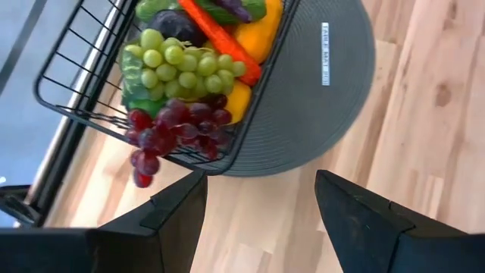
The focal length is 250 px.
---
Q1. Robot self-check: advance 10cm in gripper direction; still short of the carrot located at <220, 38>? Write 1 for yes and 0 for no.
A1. 1

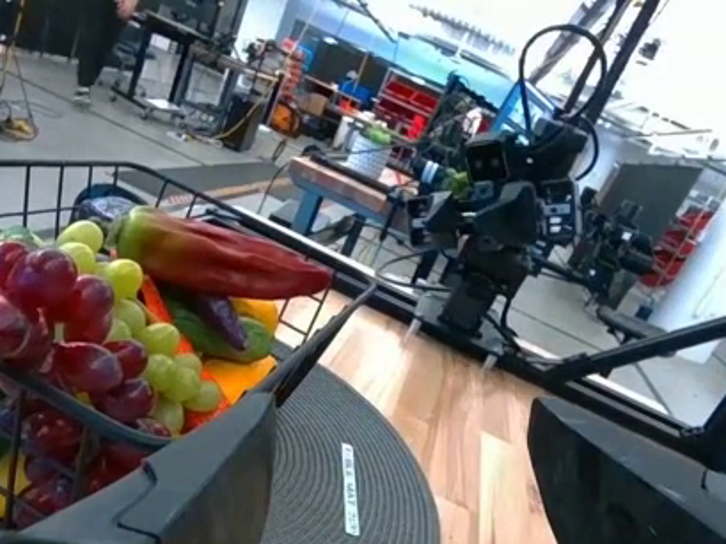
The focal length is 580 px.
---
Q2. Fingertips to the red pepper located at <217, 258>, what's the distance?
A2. It measures 25.3cm.

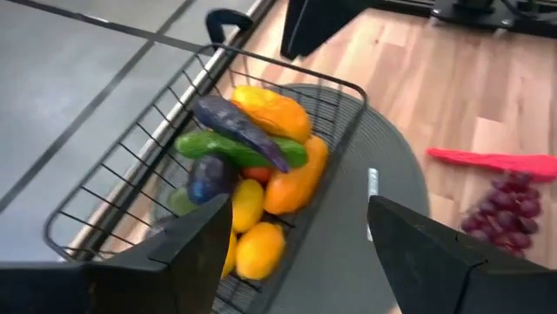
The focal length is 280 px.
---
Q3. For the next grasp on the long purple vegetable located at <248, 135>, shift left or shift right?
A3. That's left.

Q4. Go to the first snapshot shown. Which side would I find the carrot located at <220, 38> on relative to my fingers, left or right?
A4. My answer: left.

